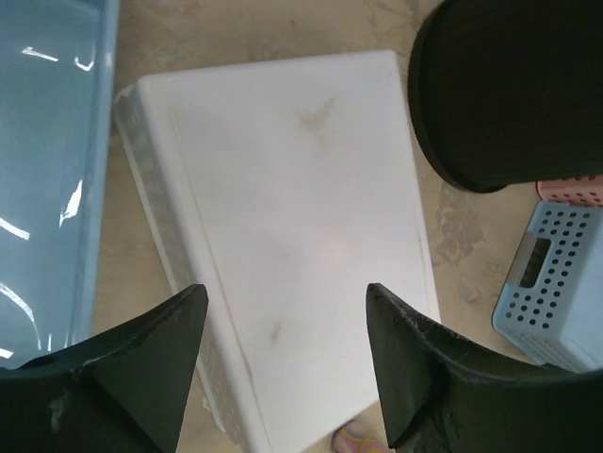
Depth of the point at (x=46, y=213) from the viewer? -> 24.1 cm.
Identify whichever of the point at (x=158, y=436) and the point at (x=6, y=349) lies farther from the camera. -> The point at (x=6, y=349).
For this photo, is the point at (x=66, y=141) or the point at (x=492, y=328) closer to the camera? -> The point at (x=66, y=141).
